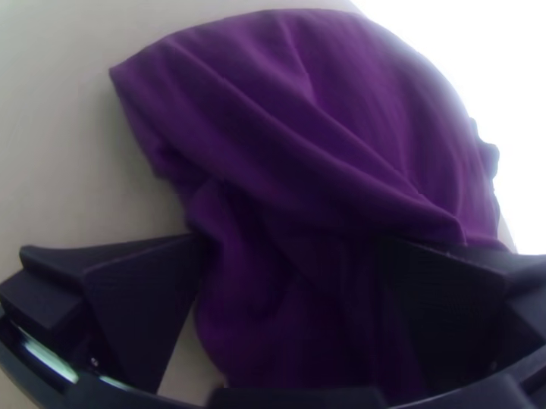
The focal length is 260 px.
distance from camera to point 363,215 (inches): 3.2
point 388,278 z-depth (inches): 3.1
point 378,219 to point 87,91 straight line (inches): 5.7
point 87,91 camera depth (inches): 3.9
